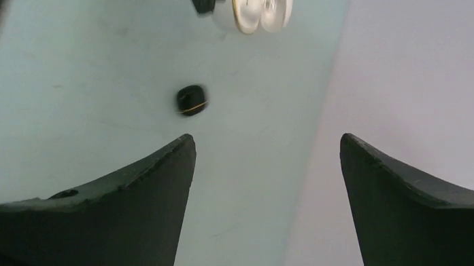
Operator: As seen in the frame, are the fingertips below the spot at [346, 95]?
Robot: Yes.
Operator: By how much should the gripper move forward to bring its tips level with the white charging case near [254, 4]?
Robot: 7.2 cm in the pointing direction.
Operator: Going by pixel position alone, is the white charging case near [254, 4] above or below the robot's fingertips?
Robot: The white charging case near [254, 4] appears above the robot's fingertips in the picture.
